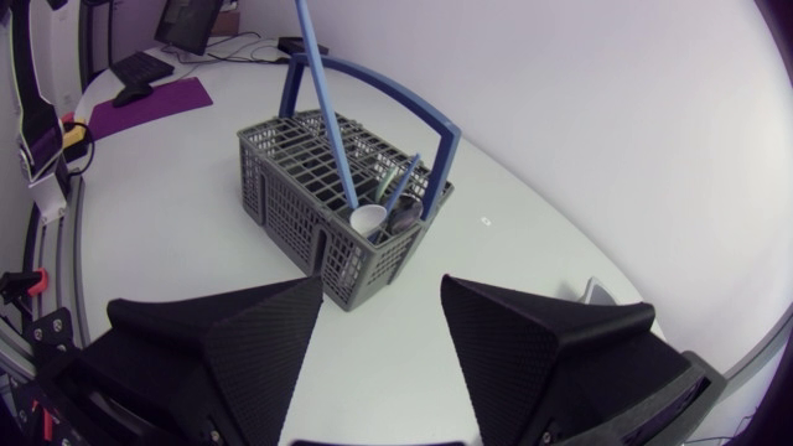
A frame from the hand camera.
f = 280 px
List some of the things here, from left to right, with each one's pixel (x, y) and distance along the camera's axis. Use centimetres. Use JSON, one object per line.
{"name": "brown cardboard box", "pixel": [227, 24], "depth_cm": 156.2}
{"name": "gray plastic cutlery basket", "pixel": [291, 186], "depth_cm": 25.0}

